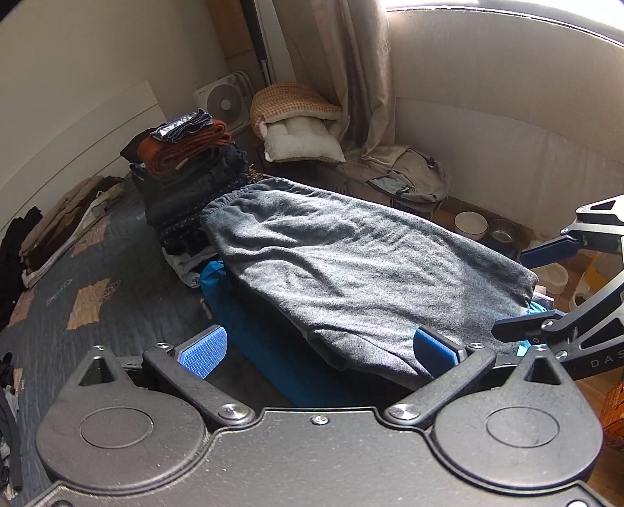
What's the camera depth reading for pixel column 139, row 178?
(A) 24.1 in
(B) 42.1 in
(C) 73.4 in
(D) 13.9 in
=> B
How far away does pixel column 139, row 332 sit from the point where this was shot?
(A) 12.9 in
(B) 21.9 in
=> B
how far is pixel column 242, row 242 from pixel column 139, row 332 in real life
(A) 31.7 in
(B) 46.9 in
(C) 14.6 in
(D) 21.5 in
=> C
